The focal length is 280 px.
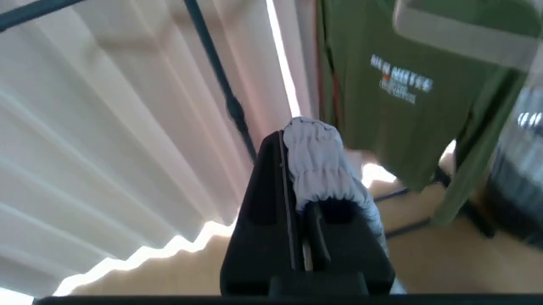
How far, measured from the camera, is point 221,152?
1029 mm

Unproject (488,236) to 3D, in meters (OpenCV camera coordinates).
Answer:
(0.871, 0.326, 1.075)

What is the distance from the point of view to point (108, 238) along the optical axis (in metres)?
1.251

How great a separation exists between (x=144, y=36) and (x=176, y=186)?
2.087 ft

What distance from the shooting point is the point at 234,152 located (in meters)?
1.027

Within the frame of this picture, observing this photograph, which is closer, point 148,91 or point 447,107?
point 447,107

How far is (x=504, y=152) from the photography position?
92.0 centimetres

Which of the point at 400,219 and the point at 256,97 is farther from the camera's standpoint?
the point at 400,219

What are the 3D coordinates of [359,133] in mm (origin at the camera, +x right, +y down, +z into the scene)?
(295, -66, 887)

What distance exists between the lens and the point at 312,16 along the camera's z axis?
0.713 meters

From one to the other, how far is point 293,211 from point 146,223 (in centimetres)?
131.3

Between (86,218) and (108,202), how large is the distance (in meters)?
0.130

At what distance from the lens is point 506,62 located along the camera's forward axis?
0.449m

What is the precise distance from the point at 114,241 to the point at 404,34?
4.538 ft

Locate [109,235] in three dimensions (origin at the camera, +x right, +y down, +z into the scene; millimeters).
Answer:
(-706, 362, 1230)

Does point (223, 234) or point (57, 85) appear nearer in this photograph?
point (57, 85)

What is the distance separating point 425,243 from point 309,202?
1.261m

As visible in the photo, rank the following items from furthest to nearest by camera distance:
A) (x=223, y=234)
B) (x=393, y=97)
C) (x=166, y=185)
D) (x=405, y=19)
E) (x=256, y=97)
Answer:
(x=223, y=234), (x=166, y=185), (x=256, y=97), (x=393, y=97), (x=405, y=19)

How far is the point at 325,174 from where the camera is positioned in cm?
9.4

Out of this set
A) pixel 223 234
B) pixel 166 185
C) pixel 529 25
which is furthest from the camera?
pixel 223 234

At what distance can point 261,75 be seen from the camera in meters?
0.806

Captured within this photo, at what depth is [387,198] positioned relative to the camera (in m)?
1.280

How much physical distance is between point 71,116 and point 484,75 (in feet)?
3.145
